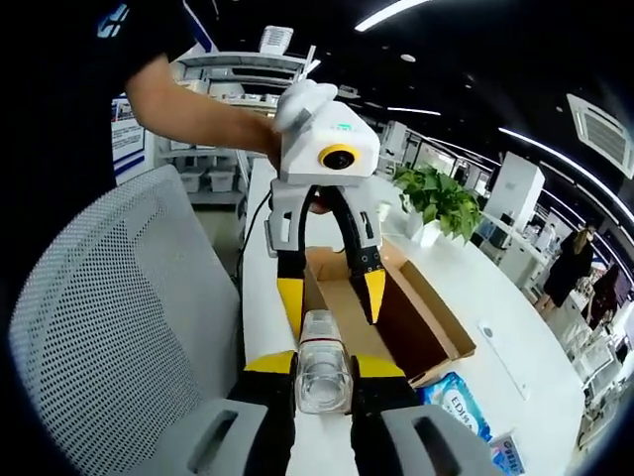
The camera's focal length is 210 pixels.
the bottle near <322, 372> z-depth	3.3 in.
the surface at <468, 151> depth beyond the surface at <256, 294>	155.7 in.
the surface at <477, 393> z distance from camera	10.8 in.
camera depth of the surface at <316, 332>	5.1 in.
